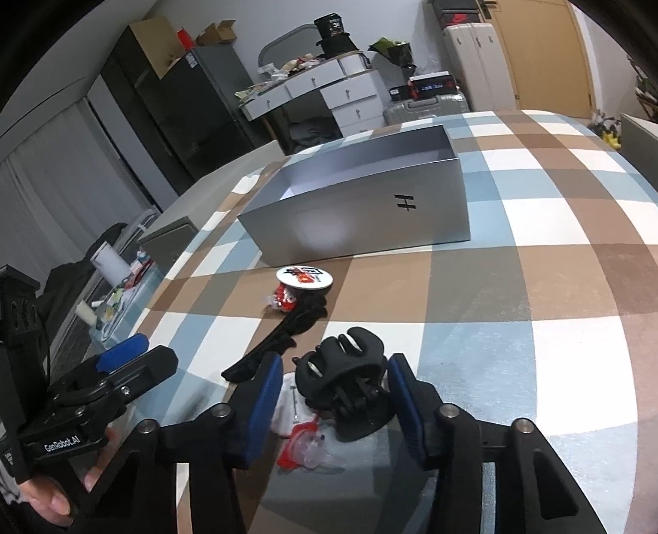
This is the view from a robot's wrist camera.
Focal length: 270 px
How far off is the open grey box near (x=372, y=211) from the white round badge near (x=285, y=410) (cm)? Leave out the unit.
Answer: 14.1
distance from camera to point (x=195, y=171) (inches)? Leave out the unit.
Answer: 89.3
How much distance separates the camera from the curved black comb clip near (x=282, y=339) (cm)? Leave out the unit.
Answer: 16.9
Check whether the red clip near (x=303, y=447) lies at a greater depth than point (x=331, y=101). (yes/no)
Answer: no
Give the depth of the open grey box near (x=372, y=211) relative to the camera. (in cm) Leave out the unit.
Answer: 18.2
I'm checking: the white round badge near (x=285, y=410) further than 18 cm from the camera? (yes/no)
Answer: no
